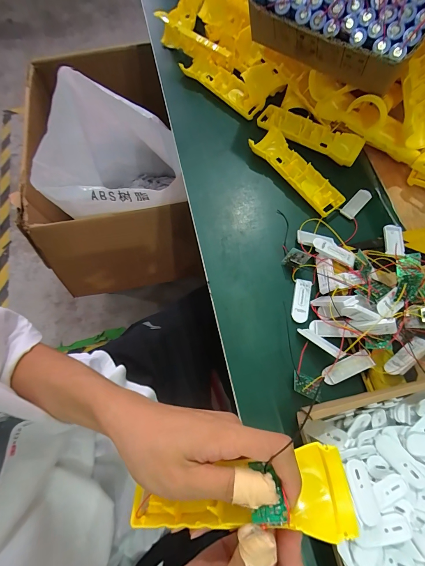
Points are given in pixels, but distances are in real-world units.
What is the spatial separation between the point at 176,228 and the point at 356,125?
43.7cm

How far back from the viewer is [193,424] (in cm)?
20.9

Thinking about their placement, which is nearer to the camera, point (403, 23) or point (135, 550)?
point (403, 23)

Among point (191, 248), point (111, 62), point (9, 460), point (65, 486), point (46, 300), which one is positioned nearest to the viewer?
point (9, 460)

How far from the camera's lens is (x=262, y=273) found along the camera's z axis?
38.4 centimetres

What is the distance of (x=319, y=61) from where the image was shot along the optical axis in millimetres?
392

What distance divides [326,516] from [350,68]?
1.522 feet

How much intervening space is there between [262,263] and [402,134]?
0.820 ft

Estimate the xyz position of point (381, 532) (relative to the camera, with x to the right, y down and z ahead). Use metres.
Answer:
(0.145, 0.215, 0.242)

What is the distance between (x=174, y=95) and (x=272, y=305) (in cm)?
40.4

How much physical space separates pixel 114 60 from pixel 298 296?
1022mm

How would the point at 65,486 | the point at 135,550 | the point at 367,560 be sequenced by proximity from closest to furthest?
the point at 367,560 < the point at 65,486 < the point at 135,550

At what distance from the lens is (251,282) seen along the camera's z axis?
1.248ft

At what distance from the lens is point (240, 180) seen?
435mm

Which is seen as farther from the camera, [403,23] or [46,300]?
[46,300]

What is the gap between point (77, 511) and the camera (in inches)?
12.62

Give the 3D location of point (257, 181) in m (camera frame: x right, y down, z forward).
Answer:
(0.070, -0.157, 0.436)

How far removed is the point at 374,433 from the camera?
10.65 inches

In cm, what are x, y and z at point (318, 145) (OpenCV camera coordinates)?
(16.5, -21.4, 43.8)

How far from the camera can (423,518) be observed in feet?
0.803

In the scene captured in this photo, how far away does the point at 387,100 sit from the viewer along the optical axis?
376 millimetres

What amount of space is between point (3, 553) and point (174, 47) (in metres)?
0.758
